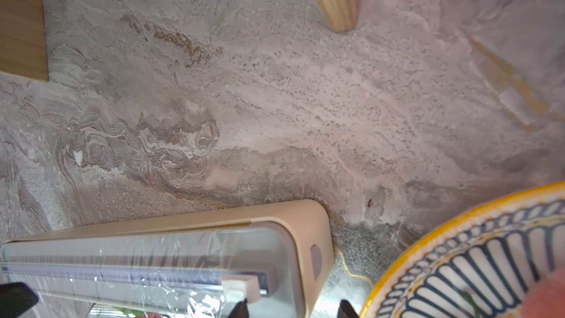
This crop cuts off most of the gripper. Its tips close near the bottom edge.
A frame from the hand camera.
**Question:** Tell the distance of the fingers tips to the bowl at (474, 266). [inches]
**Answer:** roughly 3.8in

